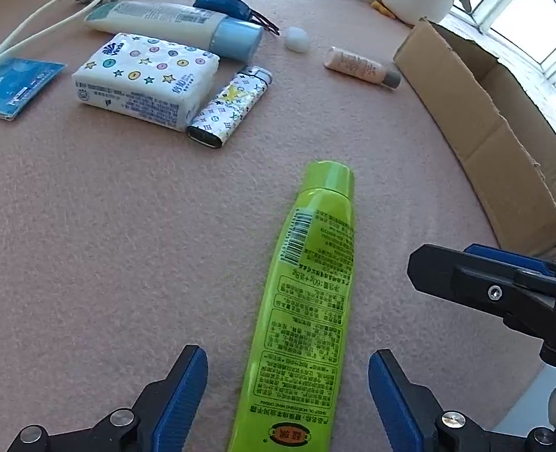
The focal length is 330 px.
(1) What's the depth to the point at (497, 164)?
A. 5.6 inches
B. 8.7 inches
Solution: B.
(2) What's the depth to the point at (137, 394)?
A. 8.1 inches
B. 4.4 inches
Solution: B.
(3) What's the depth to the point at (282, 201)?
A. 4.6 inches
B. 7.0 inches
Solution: B.
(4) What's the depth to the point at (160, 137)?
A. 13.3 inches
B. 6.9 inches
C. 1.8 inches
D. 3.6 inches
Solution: B.
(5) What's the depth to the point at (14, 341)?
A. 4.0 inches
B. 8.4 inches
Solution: A.
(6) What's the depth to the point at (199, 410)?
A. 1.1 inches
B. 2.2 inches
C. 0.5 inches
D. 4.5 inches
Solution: D.
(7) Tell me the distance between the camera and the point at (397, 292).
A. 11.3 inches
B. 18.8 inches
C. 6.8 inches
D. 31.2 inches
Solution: C.
